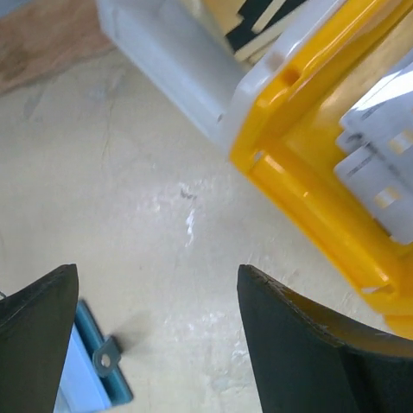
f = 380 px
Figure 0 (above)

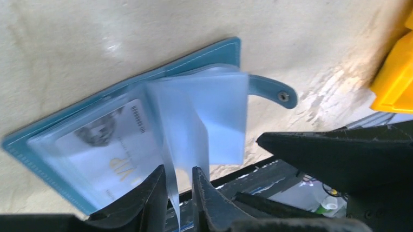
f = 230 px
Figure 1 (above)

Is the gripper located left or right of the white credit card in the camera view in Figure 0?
Left.
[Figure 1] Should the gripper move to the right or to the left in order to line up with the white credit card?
Left.
